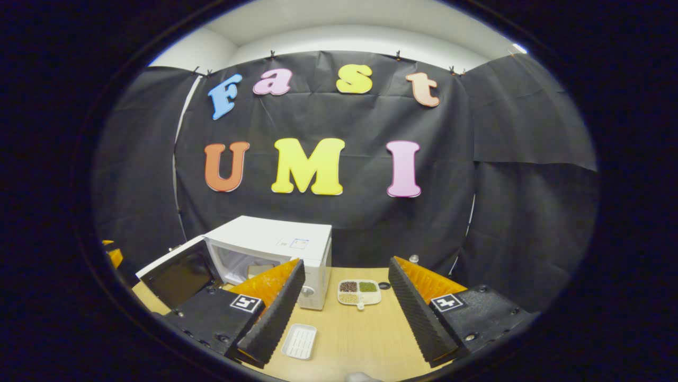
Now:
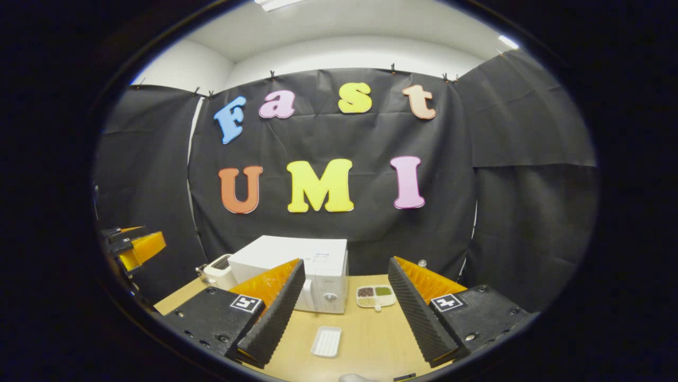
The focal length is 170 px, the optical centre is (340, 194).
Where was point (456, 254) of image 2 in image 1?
[449, 252]
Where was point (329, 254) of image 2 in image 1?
[308, 241]
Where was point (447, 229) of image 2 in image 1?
[441, 223]
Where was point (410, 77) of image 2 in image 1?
[415, 65]
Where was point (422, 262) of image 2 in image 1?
[414, 257]
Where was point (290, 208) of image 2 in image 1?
[274, 187]
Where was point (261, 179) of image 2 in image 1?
[247, 156]
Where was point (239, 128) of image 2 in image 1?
[231, 104]
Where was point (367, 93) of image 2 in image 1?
[368, 75]
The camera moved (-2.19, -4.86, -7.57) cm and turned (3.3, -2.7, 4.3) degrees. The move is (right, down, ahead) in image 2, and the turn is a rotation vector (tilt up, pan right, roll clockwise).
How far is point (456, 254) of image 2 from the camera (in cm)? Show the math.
Same point in image 1: (449, 252)
Lens distortion: too large to triangulate
Estimated depth ≈ 84.7 cm
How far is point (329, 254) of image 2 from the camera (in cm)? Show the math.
Same point in image 1: (308, 241)
Lens distortion: too large to triangulate
Estimated depth ≈ 60.3 cm
